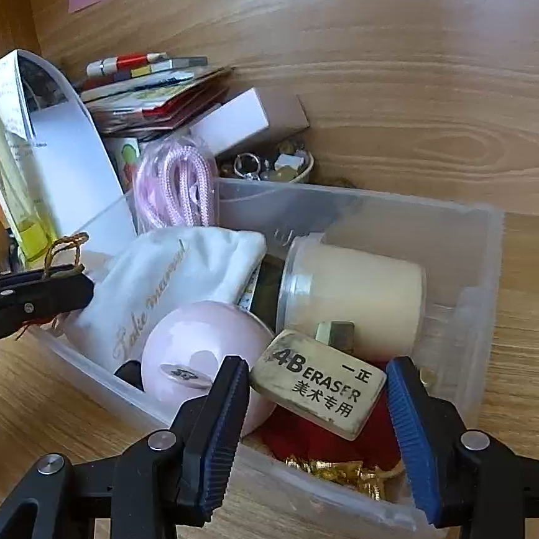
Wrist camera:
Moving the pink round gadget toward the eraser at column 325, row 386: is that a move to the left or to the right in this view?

right

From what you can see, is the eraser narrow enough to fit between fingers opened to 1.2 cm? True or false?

false

